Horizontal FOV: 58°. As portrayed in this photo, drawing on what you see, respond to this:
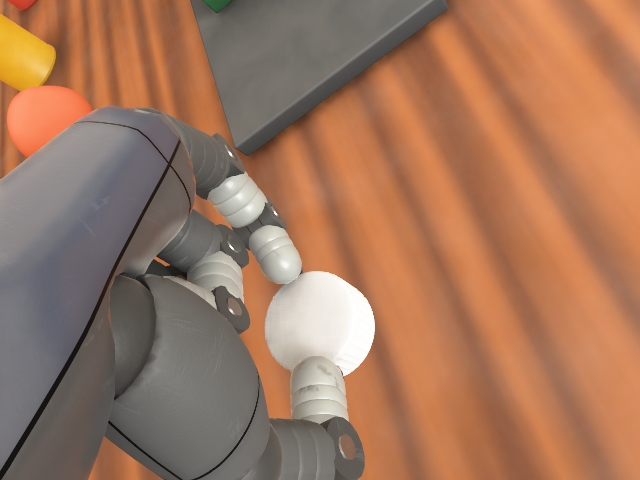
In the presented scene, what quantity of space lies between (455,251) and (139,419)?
0.218 metres

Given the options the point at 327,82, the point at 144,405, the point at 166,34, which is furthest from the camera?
the point at 166,34

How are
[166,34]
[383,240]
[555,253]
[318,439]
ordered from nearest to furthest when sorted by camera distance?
1. [318,439]
2. [555,253]
3. [383,240]
4. [166,34]

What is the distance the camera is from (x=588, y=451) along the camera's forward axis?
231 millimetres

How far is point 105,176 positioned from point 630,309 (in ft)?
0.719

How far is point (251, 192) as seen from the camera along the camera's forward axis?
18.7 cm

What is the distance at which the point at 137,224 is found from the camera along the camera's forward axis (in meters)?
0.106

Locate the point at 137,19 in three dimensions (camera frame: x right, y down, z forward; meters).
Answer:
(-0.171, -0.206, 0.536)

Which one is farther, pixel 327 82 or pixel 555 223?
pixel 327 82

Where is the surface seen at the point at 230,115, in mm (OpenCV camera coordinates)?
(-62, -86, 395)

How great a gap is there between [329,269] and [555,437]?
0.473 ft

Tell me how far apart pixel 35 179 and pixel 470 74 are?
26.8 centimetres

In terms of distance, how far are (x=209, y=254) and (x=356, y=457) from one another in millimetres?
72

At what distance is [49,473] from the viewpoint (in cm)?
7.4

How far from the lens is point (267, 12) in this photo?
0.409 meters

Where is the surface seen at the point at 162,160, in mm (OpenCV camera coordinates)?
(-34, -17, 123)

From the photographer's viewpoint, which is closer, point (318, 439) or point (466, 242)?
point (318, 439)

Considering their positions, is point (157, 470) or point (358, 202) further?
point (358, 202)

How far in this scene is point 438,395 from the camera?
10.65 inches

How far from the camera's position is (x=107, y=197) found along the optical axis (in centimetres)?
10.3

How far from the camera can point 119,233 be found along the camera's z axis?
10.1 centimetres

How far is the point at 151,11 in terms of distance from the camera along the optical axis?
1.728ft

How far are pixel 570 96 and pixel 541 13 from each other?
0.056m
